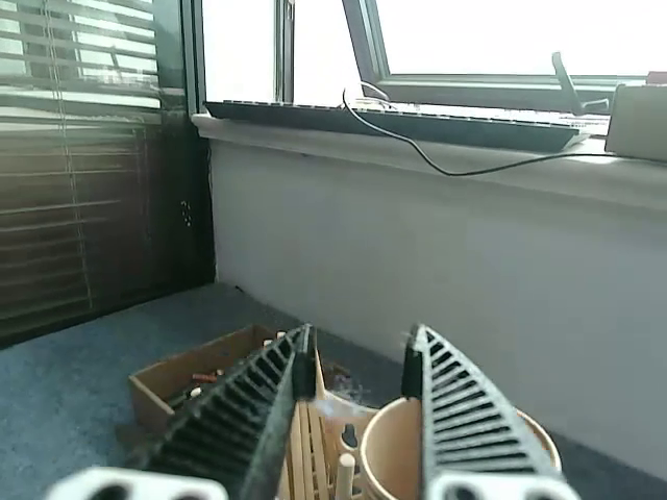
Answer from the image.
> Tell me if the cup @ <386, 453> is nearer to the camera than 30 centimeters. (Y/N)
Y
> Guess how far the spot at <390, 45> is from the lens. Measure in centimeters. Tell me briefly.
Close to 87.1 centimeters.
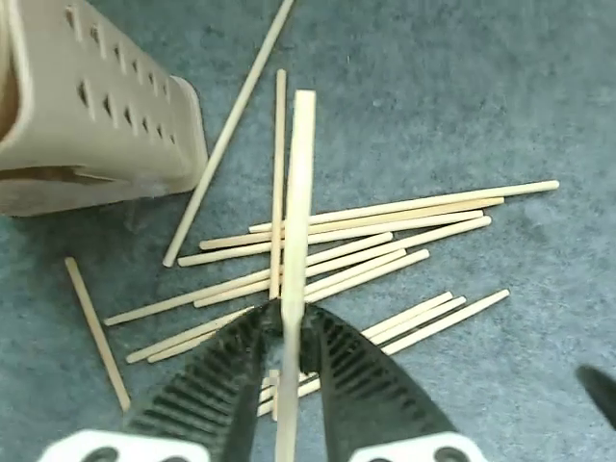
> Tell me if the loose chopsticks @ <366, 242> is nearer to the camera than 60 centimeters. (Y/N)
Y
> Guess how far the basket @ <87, 116> is from the lens. Measure in centimeters. Tell me briefly.
Close to 15.5 centimeters.
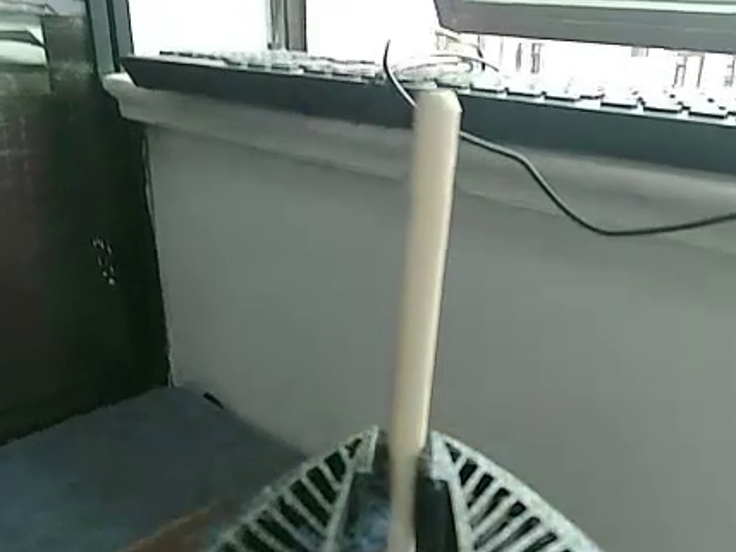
> Tell me if the held chopstick @ <427, 270> is nearer to the camera than 7 centimeters. (Y/N)
N
> Guess how far the spot at <24, 40> is from the lens. Measure in centimeters. Tell me briefly.
Close to 59.7 centimeters.
